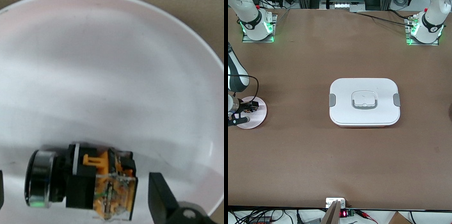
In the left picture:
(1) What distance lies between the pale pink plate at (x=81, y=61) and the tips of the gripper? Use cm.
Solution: 7.7 cm.
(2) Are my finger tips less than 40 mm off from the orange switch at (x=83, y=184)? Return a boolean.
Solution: True
